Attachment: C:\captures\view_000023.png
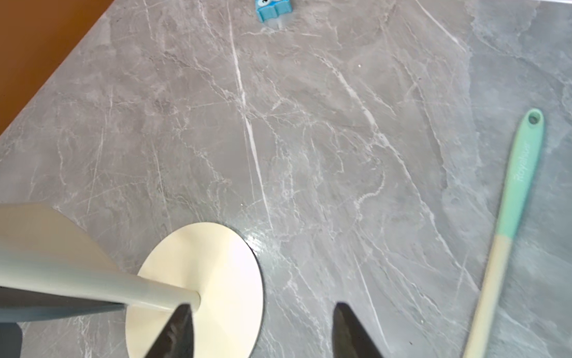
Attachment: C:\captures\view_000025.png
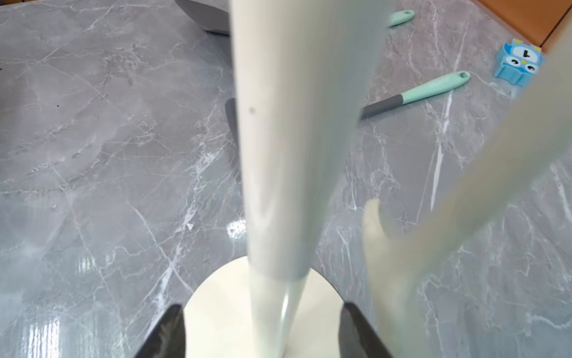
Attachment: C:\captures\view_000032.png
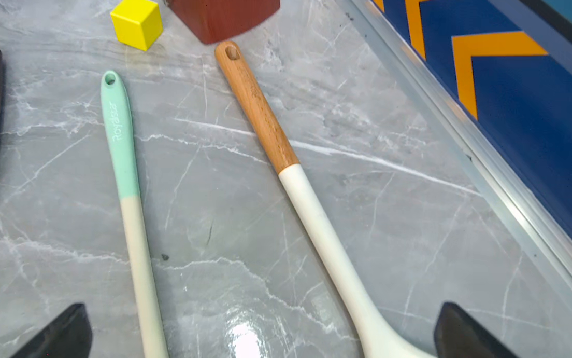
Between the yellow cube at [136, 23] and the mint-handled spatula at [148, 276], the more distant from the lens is the yellow cube.
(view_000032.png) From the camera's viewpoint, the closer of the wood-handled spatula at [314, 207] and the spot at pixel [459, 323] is the spot at pixel [459, 323].
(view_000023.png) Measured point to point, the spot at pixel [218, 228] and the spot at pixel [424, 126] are 22.4 cm apart.
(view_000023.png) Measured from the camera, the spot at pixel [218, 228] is 35.8 cm away.
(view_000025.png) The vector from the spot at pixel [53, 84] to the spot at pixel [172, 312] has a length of 39.8 cm.
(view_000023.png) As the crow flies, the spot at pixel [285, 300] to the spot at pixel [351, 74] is 23.1 cm.
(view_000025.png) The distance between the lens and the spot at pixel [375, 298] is 29.9 cm.
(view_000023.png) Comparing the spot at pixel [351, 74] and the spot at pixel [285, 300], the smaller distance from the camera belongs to the spot at pixel [285, 300].
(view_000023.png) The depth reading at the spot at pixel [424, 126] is 34.3 cm.
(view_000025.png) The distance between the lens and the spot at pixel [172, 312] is 9.4 cm.
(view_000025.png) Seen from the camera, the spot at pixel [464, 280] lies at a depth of 31.8 cm.
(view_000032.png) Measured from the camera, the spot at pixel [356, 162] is 26.6 cm away.
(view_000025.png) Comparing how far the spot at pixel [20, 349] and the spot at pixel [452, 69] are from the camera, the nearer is the spot at pixel [20, 349].
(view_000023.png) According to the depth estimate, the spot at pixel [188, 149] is 41.2 cm from the camera.
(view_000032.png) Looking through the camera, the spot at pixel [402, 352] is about 20.3 cm away.
